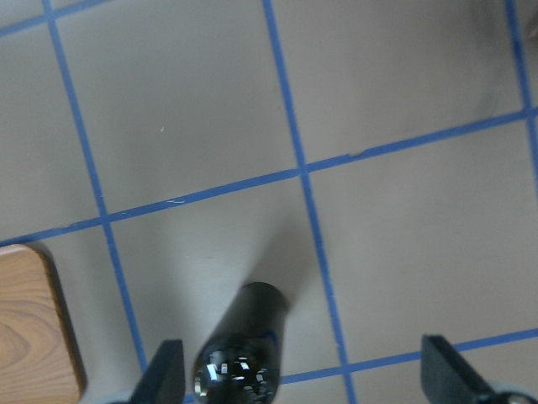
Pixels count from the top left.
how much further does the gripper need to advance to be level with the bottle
13.1 cm
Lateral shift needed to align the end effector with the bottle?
Left by 3.7 cm
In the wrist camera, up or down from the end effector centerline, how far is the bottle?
Down by 8.0 cm
